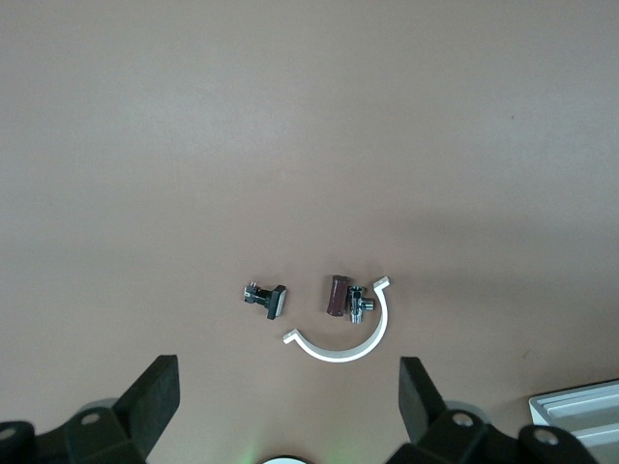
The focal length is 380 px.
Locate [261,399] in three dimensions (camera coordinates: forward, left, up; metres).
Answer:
(0.663, 0.090, -0.290)

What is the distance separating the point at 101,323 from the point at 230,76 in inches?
18.60

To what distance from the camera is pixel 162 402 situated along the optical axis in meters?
0.135

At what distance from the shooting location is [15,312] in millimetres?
655

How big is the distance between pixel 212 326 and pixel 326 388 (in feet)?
0.738

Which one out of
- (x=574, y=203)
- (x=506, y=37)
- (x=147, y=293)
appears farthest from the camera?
(x=147, y=293)

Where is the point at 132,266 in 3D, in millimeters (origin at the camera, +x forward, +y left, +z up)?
(628, 302, -51)

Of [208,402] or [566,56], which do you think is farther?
[208,402]

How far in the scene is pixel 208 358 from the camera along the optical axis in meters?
0.653

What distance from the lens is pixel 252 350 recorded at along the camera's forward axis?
2.117 feet

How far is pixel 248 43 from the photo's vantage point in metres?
0.552

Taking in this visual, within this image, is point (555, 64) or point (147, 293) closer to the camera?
point (555, 64)

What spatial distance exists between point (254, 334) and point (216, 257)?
148mm

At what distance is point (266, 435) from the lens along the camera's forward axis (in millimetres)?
676

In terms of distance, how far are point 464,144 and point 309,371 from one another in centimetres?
44.8

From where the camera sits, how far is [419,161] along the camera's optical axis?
57.1 cm

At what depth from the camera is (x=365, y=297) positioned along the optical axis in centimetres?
61.5

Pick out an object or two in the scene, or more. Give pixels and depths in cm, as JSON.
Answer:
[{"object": "white curved strip", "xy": [364, 349], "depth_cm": 61.4}, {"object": "metal clip", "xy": [357, 305], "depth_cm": 60.1}, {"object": "black clip", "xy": [267, 297], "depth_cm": 60.7}]
